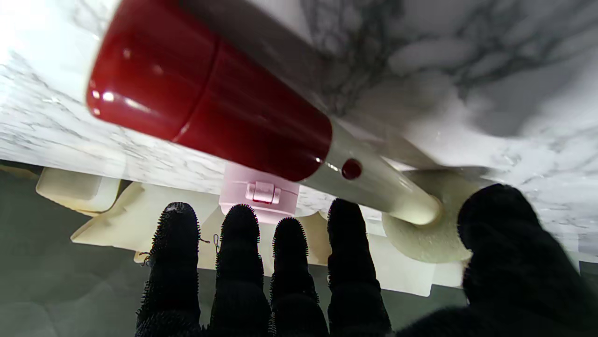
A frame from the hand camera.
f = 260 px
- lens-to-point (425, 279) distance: 70.7 cm
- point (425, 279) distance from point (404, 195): 73.5 cm
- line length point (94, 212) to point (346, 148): 59.3 cm
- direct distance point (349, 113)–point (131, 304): 61.3 cm
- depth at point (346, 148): 9.0 cm
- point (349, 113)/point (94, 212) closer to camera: Point (349, 113)
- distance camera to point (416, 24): 6.1 cm
